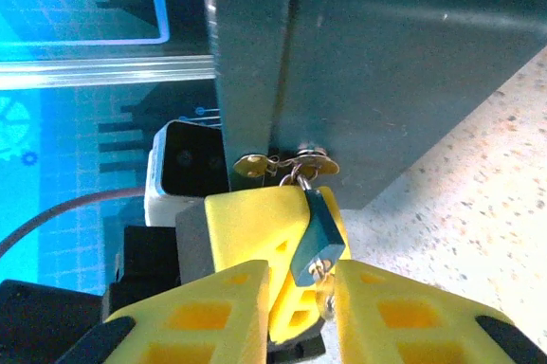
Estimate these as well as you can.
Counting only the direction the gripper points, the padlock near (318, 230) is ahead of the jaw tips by 2.7 centimetres.
